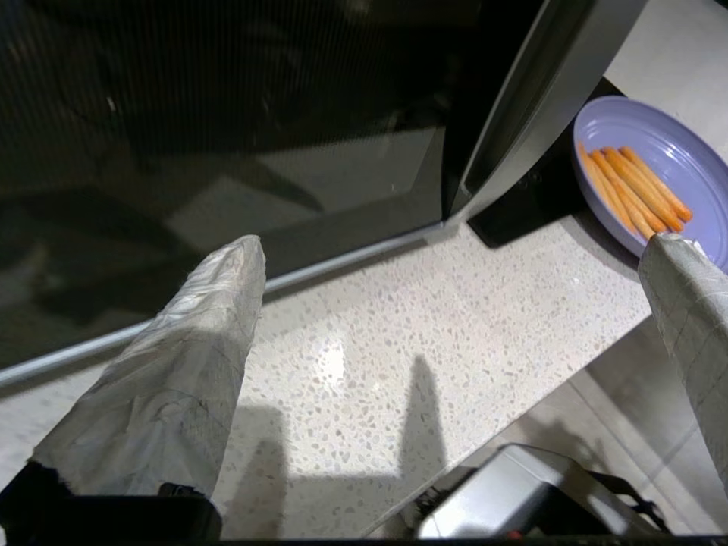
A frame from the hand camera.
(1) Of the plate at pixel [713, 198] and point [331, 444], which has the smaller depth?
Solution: Point [331, 444] is nearer the lens.
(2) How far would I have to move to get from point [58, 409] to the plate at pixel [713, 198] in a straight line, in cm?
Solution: About 51.5 cm apart.
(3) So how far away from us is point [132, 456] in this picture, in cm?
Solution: Close to 6.6 cm.
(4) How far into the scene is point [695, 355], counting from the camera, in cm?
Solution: It's 9.0 cm away.
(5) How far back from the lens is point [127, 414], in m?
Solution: Its depth is about 0.071 m.
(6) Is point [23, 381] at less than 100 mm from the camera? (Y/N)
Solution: N
